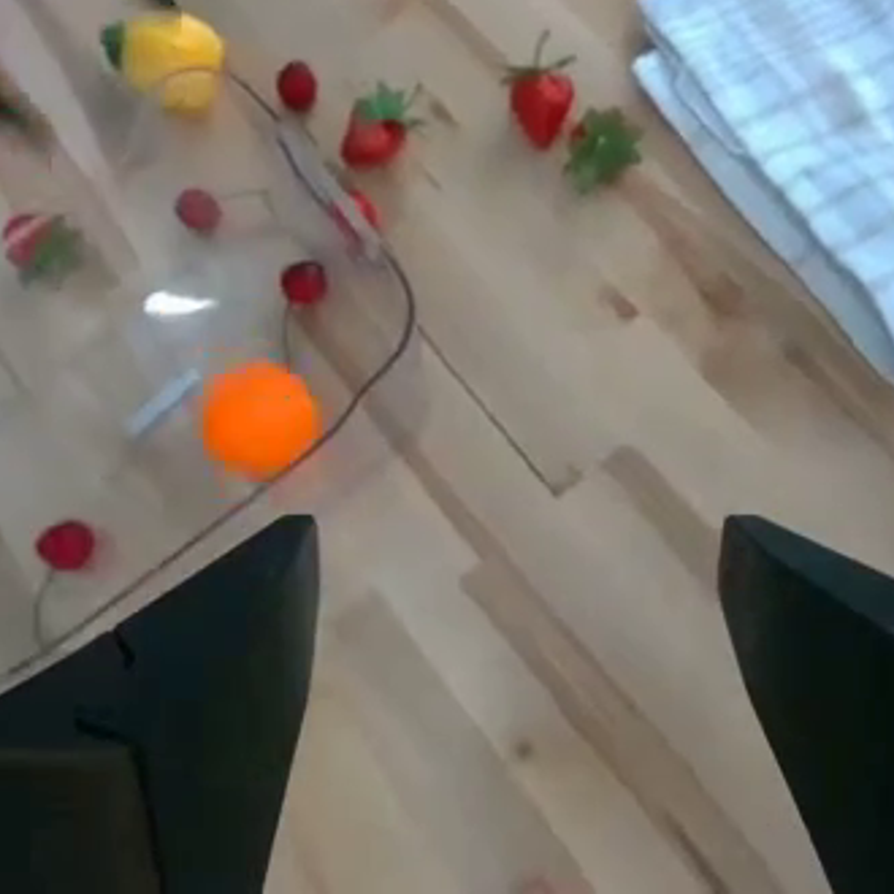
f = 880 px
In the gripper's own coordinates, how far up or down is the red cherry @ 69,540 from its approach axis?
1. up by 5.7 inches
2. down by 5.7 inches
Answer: 2
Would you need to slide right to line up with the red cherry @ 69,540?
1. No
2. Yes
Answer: 1
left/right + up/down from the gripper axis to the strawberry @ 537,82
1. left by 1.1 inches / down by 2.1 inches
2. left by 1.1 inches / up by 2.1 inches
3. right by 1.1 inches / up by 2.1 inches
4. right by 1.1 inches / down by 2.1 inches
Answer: 3
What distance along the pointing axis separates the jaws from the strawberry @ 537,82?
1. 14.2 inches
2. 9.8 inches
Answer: 1
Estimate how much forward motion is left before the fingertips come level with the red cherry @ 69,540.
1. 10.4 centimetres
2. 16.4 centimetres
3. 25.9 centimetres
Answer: 3
